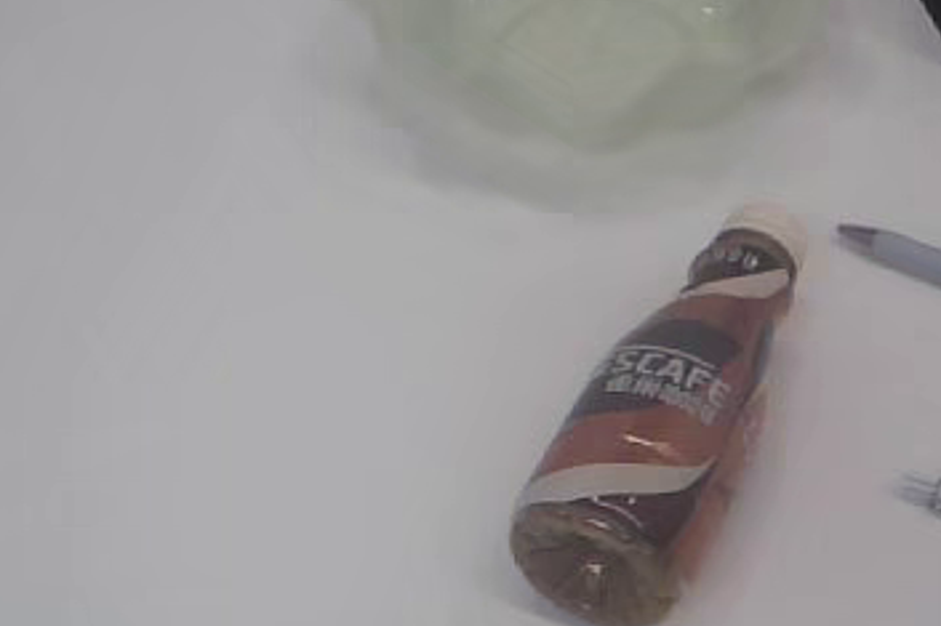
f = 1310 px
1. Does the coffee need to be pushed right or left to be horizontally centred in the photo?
Left
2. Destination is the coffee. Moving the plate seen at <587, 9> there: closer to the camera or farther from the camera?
Closer
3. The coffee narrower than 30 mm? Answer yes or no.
No
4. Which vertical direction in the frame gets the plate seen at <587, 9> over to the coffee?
Down
